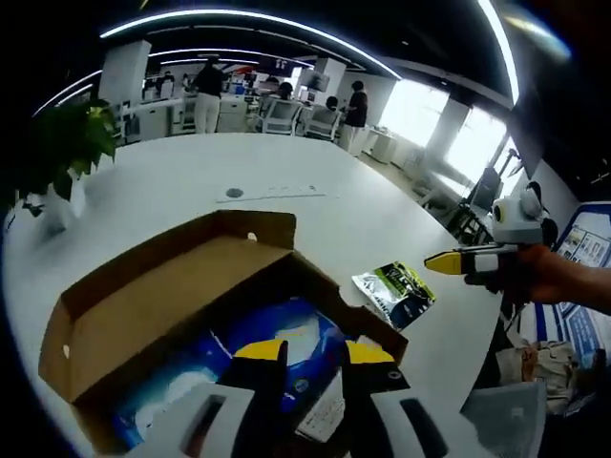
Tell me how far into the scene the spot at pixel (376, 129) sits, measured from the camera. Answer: 3.57 m
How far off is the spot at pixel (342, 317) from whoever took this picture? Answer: 0.20 m
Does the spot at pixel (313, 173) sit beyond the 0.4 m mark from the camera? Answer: Yep
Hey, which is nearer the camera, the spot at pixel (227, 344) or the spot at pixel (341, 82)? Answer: The spot at pixel (227, 344)
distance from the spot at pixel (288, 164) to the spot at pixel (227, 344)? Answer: 0.59 m
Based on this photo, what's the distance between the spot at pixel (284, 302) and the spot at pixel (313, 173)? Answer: 0.52 m
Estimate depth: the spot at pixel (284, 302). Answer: 0.20 m
